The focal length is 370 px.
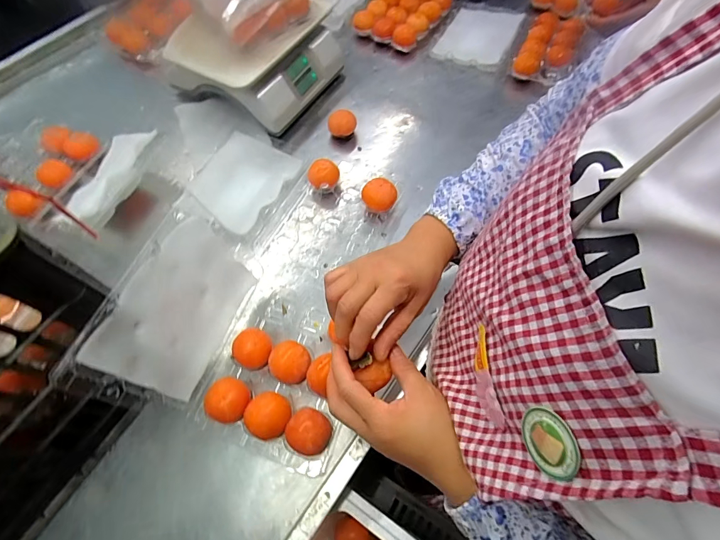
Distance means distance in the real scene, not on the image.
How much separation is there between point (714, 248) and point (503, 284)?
0.372 feet

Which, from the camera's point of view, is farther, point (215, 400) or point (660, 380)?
point (215, 400)

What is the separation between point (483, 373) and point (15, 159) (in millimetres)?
896

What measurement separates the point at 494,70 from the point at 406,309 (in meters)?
0.666

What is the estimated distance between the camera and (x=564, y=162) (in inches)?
9.19

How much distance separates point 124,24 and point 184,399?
0.873 metres

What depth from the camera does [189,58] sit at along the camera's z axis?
0.643 m

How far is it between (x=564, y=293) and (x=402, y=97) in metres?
0.656

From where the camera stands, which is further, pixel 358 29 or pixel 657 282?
pixel 358 29

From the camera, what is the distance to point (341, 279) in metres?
0.336

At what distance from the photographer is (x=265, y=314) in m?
0.534

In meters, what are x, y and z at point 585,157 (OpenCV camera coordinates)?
(0.137, -0.068, 0.223)

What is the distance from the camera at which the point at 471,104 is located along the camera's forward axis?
29.07 inches

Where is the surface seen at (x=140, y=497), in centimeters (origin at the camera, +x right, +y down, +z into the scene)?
(-26.2, 27.2, 43.8)

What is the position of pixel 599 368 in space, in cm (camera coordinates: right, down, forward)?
(12.0, 4.9, 18.3)

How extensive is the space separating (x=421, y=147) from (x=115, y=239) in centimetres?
57.6

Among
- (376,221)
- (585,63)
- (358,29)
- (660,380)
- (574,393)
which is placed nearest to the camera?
(660,380)

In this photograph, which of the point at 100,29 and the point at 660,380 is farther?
the point at 100,29

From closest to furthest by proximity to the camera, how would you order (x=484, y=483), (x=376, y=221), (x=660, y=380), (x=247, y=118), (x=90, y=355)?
1. (x=660, y=380)
2. (x=484, y=483)
3. (x=90, y=355)
4. (x=376, y=221)
5. (x=247, y=118)

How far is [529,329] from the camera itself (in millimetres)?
223

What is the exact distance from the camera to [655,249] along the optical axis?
0.176 meters

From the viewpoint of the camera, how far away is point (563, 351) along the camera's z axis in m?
0.199

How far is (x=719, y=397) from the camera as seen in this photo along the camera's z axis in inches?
5.82
